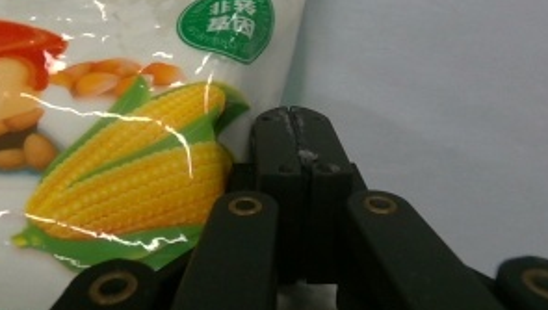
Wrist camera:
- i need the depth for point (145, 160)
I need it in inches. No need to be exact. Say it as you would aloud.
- Four inches
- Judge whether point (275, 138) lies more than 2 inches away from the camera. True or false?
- True
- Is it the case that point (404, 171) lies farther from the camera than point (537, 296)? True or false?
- True
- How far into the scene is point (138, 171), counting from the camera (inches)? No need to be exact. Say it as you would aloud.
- Four inches
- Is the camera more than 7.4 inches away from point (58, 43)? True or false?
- False
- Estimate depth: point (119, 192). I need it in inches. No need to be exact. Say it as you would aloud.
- Four inches
